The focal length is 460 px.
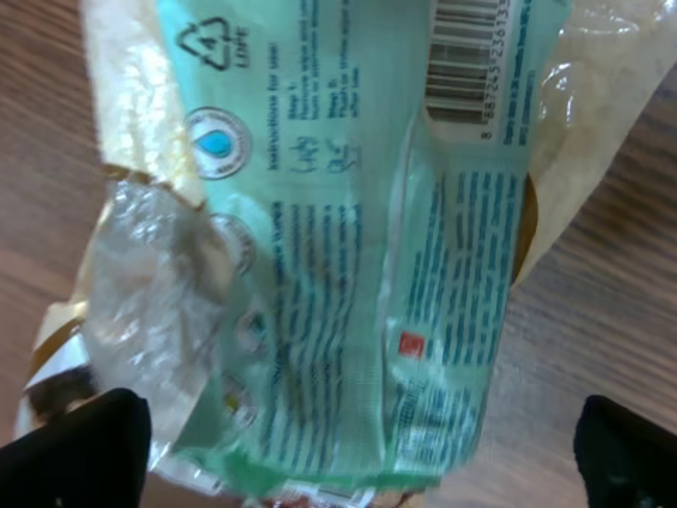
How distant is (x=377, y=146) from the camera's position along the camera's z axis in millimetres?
83

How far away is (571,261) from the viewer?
0.12 m

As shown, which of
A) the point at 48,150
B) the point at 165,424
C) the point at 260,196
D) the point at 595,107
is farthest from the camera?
the point at 48,150

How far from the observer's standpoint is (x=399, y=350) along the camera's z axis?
0.309ft

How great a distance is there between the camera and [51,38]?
152mm

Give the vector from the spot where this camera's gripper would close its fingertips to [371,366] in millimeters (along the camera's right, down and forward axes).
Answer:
(4, -11, 0)

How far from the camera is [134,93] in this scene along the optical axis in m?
0.10

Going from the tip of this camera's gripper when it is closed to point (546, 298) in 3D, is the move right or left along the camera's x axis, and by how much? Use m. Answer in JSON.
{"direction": "right", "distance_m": 0.055}

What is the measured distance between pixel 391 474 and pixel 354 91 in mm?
86

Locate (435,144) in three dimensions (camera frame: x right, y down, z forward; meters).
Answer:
(0.018, -0.020, 0.085)

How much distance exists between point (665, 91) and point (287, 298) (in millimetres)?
96

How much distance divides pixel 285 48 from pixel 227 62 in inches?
0.41

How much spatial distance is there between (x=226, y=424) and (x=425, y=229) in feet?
0.20

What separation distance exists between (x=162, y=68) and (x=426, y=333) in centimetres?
7.6

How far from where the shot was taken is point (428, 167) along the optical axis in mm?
85

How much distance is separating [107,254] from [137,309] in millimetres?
17

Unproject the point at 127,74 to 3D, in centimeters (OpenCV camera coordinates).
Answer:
(-4.4, -3.8, 9.8)

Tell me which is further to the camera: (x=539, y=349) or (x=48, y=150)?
(x=48, y=150)

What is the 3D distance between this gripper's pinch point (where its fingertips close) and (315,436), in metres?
0.01

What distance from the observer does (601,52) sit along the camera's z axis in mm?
101

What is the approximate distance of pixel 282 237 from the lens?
0.09 m

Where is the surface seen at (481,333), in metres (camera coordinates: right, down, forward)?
(0.030, 0.016, 0.093)

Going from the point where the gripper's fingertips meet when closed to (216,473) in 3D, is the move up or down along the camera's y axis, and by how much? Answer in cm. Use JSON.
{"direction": "down", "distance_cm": 1.9}

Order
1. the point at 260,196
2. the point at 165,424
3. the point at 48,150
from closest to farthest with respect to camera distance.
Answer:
the point at 260,196 < the point at 165,424 < the point at 48,150

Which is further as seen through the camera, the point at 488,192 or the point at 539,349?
the point at 539,349

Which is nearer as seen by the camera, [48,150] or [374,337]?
[374,337]

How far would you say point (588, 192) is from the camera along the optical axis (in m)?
0.11
